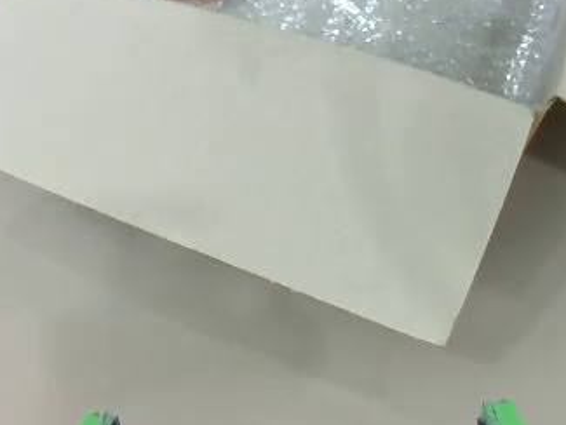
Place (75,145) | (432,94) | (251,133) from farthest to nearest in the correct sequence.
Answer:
(75,145), (251,133), (432,94)

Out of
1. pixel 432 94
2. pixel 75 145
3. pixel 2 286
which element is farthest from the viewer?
pixel 2 286

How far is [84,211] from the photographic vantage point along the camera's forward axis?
0.424m

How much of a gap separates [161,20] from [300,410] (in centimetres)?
24.2

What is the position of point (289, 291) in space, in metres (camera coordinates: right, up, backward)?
(0.004, -0.049, -0.387)

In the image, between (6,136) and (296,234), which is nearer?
(296,234)

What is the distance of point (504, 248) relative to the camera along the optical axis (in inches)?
14.65

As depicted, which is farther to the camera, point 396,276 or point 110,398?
point 110,398

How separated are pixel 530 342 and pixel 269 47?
0.751 feet

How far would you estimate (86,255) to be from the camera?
0.416 m

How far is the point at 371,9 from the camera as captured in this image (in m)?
0.416

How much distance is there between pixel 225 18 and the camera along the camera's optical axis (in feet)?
1.076

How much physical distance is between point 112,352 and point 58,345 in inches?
1.63

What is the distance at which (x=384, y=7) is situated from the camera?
0.414 metres

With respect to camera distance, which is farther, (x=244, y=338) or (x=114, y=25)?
(x=244, y=338)

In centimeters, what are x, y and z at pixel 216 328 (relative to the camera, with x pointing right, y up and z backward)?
(-4.2, -7.2, -38.9)

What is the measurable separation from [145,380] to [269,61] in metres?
0.213

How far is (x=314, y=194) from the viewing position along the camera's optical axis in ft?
1.074

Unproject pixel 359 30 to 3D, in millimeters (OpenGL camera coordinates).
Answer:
(51, 123, -413)

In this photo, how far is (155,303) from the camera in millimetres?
399

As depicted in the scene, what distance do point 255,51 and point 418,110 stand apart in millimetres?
91

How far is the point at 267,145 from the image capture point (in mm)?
331

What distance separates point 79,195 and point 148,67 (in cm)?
9.0
